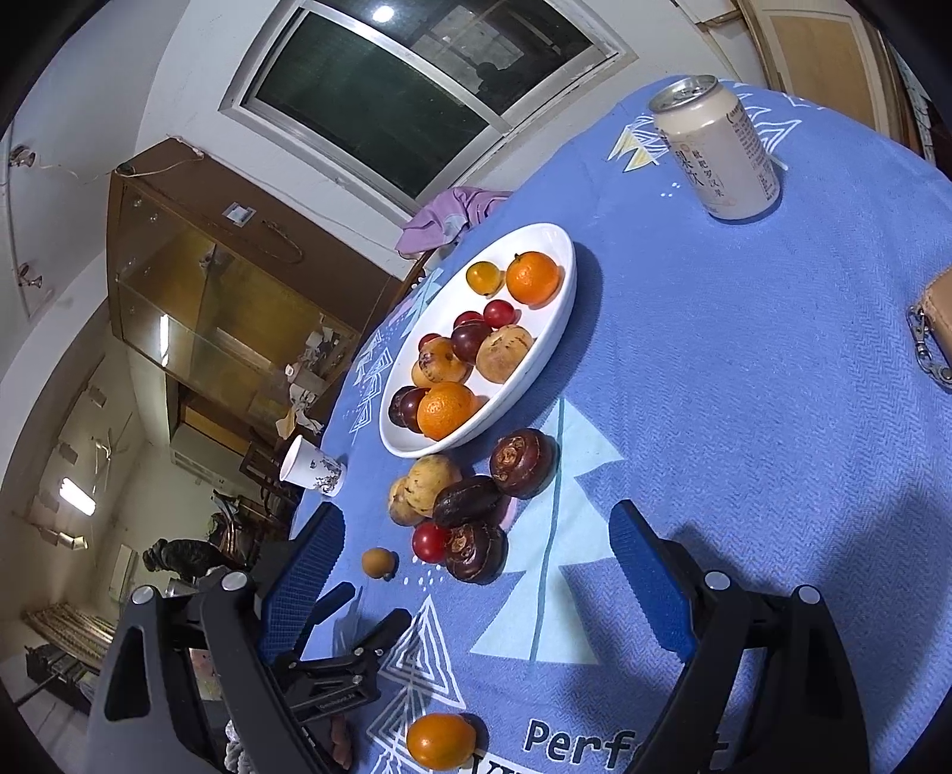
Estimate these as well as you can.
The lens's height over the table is 0.159 m.
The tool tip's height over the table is 0.076 m.
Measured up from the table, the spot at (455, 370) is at 0.023 m.
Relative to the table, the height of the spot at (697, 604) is 0.069 m.
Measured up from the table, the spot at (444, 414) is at 0.041 m.
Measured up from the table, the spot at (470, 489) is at 0.029 m.
